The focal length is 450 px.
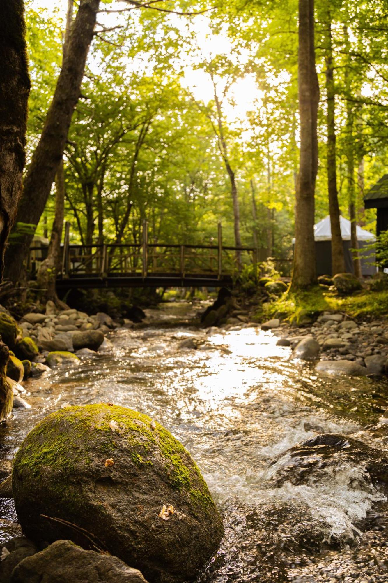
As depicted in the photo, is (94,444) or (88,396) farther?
(88,396)

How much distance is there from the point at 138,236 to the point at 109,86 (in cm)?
882

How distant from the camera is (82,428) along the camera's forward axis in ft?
8.43

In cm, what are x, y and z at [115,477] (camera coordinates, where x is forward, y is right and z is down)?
(237, -41, 97)

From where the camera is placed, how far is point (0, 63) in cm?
248

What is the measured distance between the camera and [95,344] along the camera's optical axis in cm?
1011

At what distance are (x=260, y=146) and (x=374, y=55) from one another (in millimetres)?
6389

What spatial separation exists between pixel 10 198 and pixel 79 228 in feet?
65.6

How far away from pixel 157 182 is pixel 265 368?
1620 cm

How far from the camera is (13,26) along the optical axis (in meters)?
2.52

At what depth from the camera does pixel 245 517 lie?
2.92 meters

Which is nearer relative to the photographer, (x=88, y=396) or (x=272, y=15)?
(x=88, y=396)

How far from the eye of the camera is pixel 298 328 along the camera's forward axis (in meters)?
11.1

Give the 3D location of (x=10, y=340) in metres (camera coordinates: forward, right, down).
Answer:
(7.22, -2.93, 0.78)

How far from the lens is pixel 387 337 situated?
333 inches

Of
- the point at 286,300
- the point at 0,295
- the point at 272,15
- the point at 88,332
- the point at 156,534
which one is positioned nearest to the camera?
the point at 156,534

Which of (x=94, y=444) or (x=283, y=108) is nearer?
(x=94, y=444)

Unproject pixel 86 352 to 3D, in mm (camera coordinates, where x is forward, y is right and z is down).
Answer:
(9625, -2286, 1304)

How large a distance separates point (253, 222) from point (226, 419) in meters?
31.7

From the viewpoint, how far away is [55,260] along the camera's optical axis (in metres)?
13.7

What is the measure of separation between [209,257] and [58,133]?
41.4ft

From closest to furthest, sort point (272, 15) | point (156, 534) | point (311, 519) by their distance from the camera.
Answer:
point (156, 534), point (311, 519), point (272, 15)

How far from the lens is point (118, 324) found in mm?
15523
